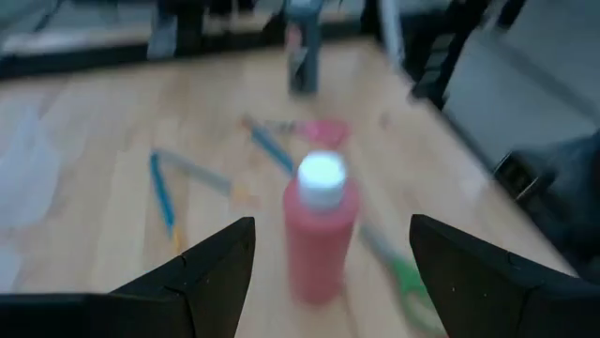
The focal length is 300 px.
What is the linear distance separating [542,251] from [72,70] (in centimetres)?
76.0

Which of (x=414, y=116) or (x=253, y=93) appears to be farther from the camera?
(x=253, y=93)

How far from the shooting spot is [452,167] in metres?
0.397

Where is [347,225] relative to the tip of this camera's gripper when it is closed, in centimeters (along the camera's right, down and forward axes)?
(1.8, 1.4, 8.1)

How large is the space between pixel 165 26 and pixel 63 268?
1.622 feet

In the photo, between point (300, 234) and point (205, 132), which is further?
point (205, 132)

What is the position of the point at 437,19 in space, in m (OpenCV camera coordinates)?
(0.296, -0.335, 0.661)

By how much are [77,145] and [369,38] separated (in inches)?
22.26

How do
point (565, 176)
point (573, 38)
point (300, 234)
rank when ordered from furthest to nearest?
point (573, 38) > point (565, 176) > point (300, 234)

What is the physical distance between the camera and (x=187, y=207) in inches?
14.04

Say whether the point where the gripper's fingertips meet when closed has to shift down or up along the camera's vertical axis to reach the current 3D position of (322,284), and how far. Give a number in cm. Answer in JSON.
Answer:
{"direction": "down", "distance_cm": 7.2}

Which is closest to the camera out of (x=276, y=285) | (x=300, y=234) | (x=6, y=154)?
(x=300, y=234)

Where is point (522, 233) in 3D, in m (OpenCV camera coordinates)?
(0.243, 0.067, 0.331)

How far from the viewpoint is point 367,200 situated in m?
0.363

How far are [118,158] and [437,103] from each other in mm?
485

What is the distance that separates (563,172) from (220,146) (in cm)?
41.3

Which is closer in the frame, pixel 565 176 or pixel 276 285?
pixel 276 285

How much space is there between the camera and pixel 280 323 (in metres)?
0.272

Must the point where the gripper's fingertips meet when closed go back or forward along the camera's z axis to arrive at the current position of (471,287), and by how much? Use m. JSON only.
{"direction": "back", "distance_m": 0.037}

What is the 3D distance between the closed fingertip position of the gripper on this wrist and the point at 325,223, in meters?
0.074

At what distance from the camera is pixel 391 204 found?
0.359 metres

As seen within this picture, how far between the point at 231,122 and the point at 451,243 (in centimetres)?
41.8

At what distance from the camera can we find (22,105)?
488 mm

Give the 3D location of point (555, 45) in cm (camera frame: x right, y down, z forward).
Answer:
(182.7, -91.3, 217.0)

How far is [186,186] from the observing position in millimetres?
377

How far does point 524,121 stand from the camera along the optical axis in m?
1.647

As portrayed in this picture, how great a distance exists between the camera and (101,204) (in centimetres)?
36.0
